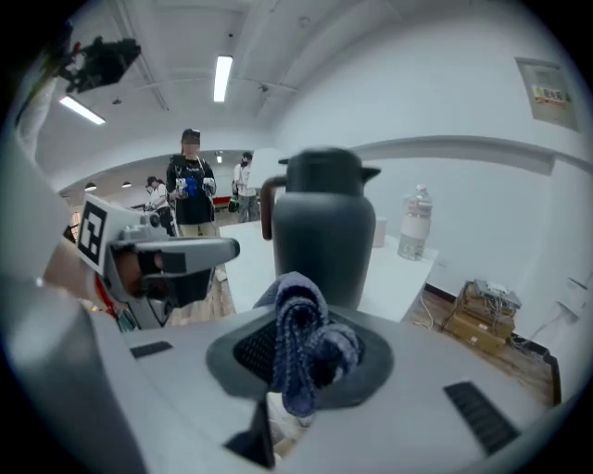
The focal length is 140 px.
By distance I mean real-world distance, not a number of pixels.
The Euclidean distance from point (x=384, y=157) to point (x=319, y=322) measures 1.84m.
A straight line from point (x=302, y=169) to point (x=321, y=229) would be 0.07m long.
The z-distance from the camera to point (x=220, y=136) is 2.98m.
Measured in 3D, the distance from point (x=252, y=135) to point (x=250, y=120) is 0.43m.
